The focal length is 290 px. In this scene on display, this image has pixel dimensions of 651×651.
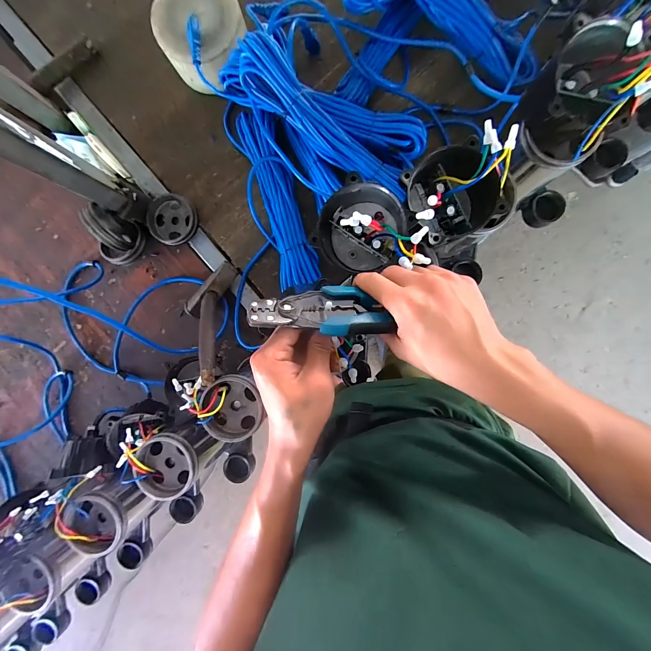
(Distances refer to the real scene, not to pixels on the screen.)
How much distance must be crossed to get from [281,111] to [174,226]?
0.29 metres

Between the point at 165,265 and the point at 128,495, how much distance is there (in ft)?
1.37

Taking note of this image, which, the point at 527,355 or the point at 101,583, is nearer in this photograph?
the point at 527,355

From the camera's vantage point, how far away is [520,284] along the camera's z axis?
4.546ft

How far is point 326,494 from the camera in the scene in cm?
30.4

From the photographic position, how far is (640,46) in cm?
29.3

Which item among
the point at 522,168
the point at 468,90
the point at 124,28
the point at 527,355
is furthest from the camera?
the point at 124,28

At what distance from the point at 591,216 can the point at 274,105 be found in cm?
158.7

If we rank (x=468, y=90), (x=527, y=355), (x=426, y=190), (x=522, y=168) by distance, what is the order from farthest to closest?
(x=468, y=90)
(x=522, y=168)
(x=426, y=190)
(x=527, y=355)

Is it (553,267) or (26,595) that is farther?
(553,267)

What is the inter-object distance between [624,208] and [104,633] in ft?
11.00

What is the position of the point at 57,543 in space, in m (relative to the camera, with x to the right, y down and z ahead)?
(-0.426, 0.347, 0.460)

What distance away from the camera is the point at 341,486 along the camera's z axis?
30.0 centimetres

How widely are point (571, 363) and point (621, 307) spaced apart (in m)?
0.35

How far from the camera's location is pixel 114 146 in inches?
22.62

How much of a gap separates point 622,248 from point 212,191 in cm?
175.0

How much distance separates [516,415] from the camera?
22.2 centimetres

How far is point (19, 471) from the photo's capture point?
63.7 cm

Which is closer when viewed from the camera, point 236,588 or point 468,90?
point 236,588

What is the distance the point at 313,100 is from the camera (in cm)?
45.4

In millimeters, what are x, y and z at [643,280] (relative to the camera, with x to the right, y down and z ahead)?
(1440, -205, 1310)

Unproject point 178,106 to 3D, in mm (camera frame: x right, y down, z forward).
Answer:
(-290, -430, 568)

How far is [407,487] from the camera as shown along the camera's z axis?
0.27 meters
